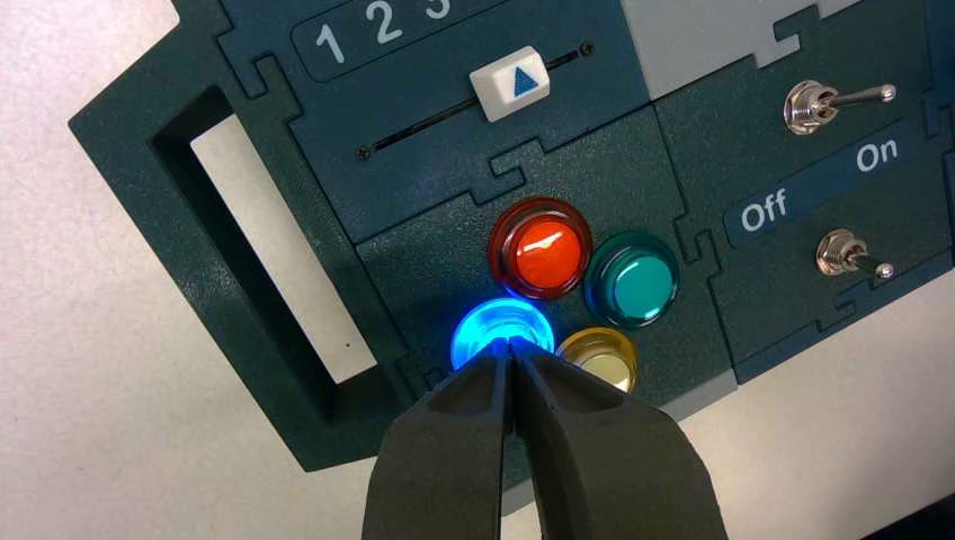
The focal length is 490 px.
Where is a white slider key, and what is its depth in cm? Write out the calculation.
Position in the image: (509, 82)
Edges: (478, 99), (545, 66)
Apparent span = √((545 - 478)² + (99 - 66)²) = 75 px
Physical span ≈ 1.9 cm
Depth = focal length × physical span / apparent span = 490 × 1.9 / 75 = 12.4 cm
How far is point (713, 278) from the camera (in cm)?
16.6
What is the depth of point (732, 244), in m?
0.164
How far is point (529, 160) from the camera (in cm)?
14.3
